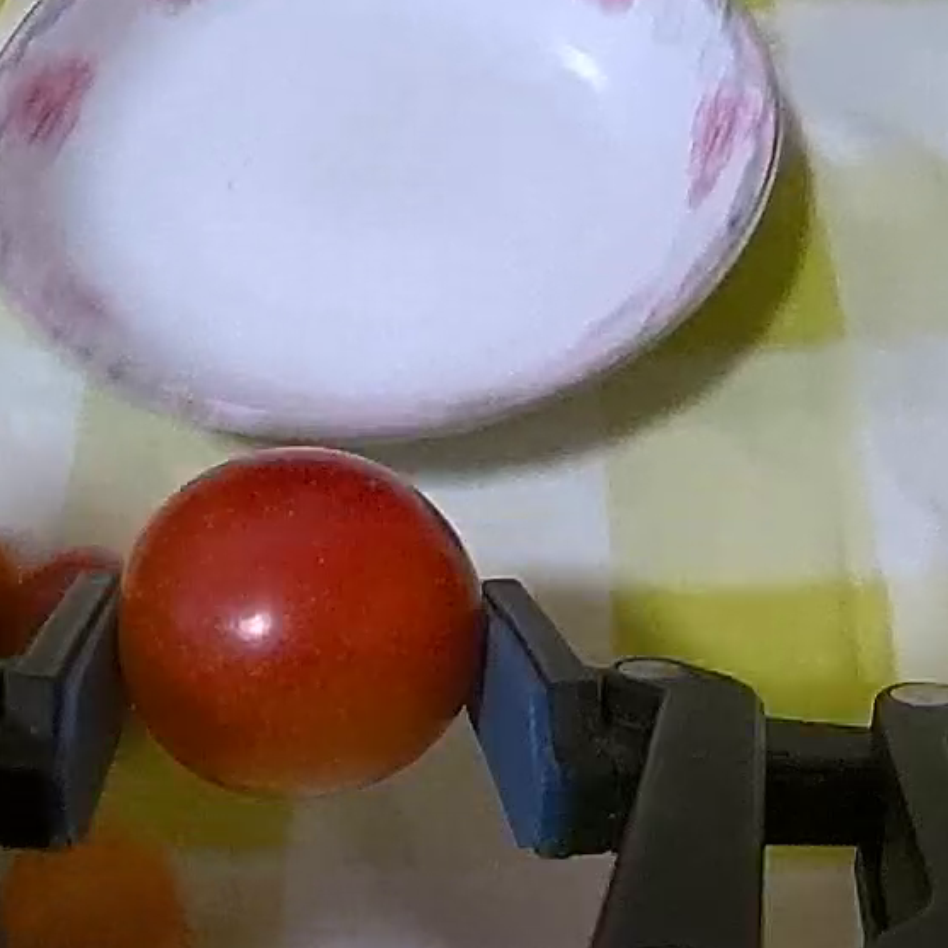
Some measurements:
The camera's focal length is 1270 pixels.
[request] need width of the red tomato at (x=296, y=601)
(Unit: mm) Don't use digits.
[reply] Thirty-six millimetres
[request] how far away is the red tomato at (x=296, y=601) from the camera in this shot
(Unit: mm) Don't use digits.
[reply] One hundred nineteen millimetres
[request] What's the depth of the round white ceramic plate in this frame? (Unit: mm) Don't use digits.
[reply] Three hundred one millimetres
